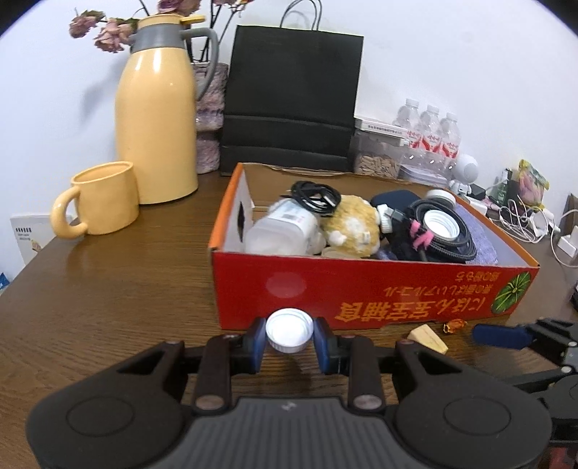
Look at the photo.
Operator: Compared with the plush toy @ x=352, y=230, does the yellow eraser block @ x=422, y=334 have more room between it and the photo's bottom edge?
Robot: no
Operator: In top-left-origin pixel coordinates, is the y of the plush toy @ x=352, y=230 minus the y of the yellow eraser block @ x=422, y=334 positive or negative?
Robot: negative
